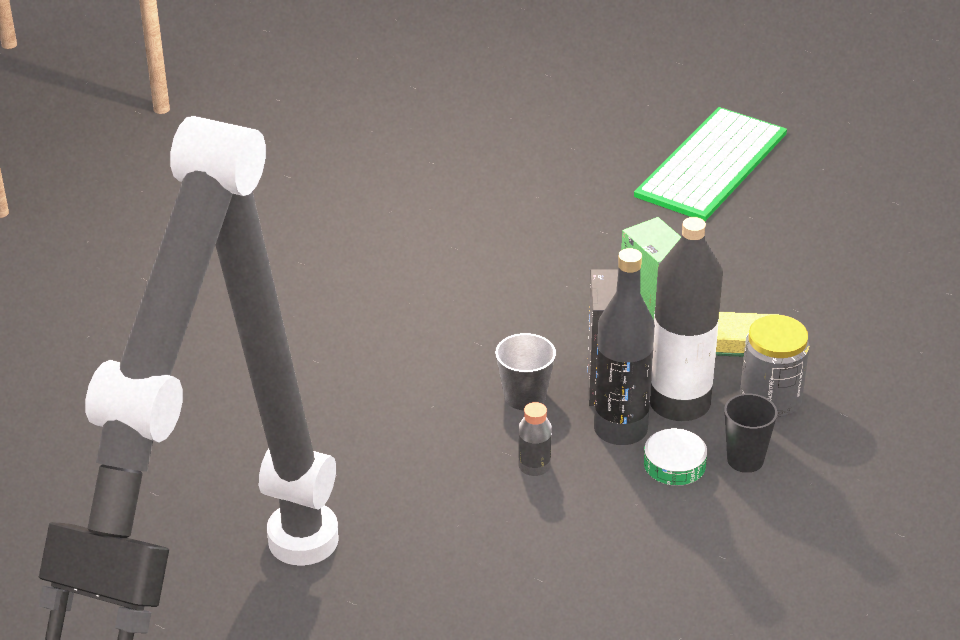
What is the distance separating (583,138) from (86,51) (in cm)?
94.1

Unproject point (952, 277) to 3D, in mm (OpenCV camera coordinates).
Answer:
(729, -66, 2958)

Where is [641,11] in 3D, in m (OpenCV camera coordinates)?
(0.303, -0.579, 3.602)

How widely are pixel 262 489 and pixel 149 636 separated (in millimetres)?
229

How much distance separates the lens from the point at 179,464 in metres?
2.638

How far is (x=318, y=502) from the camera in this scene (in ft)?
7.970

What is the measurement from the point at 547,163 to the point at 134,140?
70.6 centimetres

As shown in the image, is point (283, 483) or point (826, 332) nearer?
point (283, 483)

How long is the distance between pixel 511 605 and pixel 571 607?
76mm

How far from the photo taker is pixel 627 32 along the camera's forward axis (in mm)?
3542

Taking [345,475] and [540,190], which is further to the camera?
[540,190]

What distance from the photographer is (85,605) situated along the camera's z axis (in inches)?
95.86

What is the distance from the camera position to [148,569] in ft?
6.364

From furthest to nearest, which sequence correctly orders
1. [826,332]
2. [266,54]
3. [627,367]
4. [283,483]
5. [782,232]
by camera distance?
[266,54], [782,232], [826,332], [627,367], [283,483]

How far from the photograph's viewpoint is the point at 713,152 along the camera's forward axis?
320.0 cm

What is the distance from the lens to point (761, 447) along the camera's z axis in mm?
2588

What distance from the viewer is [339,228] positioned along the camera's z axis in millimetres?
3066
